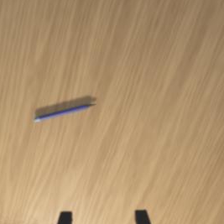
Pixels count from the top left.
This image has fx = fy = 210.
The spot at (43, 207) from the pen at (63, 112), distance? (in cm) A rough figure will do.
That's roughly 19 cm.
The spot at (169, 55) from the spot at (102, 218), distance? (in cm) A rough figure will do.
That's roughly 33 cm.
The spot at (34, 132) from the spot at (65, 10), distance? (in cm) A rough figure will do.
That's roughly 21 cm.
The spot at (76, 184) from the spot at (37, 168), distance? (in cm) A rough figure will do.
That's roughly 8 cm.
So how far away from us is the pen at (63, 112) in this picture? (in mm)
363 mm.
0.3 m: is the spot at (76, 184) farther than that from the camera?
yes
